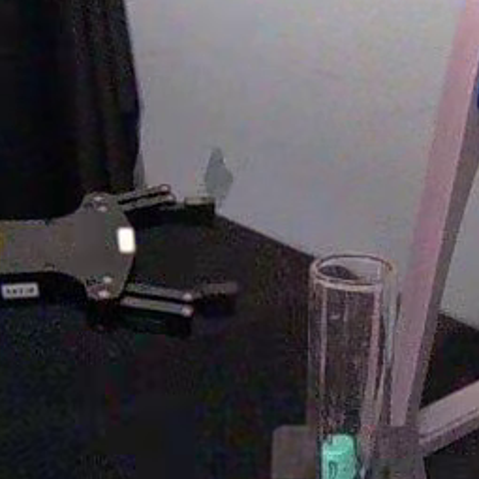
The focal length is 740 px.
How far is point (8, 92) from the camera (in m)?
0.97
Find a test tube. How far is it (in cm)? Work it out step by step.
Position in the image: (350, 316)
Edges: (310, 425), (383, 427)
Size in the image = sqrt((383 - 310)^2 + (427 - 425)^2) = 73 px
Real size ≈ 1.4 cm
Distance from the camera = focal length * real size / size in the image = 740 * 1.4 / 73 = 14.2 cm
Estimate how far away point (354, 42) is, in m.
0.65
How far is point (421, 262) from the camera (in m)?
0.41
